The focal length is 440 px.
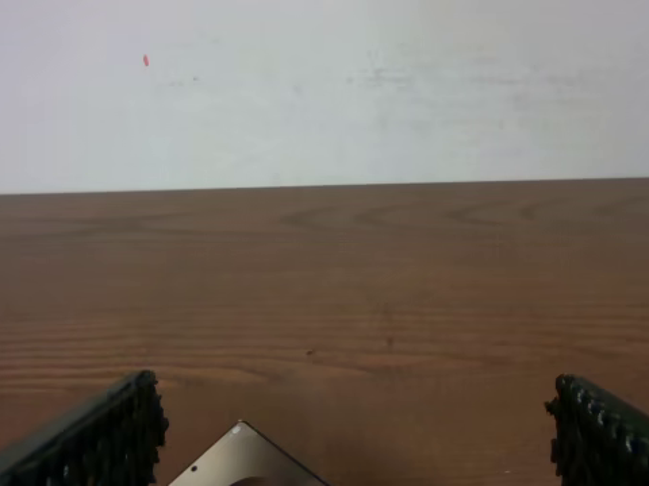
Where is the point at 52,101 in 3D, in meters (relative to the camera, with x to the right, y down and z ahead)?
(-0.330, -0.173, 0.570)

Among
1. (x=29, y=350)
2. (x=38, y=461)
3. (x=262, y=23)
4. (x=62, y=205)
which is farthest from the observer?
(x=62, y=205)

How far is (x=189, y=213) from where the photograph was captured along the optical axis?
555mm

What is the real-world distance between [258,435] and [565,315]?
0.273m

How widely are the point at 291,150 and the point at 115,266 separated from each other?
0.860ft

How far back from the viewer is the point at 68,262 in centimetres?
46.8

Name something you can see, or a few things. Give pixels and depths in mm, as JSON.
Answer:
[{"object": "white wall", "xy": [367, 81], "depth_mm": 556}]

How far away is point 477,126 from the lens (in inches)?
23.01

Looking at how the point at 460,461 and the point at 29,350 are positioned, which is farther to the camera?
the point at 29,350

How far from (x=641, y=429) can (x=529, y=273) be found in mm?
387

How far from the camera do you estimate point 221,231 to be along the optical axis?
0.515 m

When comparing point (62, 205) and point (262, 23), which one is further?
point (62, 205)

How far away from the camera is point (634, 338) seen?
1.098 feet

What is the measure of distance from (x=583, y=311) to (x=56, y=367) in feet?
1.398

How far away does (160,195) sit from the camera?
2.006ft

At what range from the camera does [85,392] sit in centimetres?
32.0

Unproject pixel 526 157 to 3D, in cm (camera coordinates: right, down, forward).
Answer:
(29.2, -12.4, 60.5)

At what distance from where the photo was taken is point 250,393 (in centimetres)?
31.0
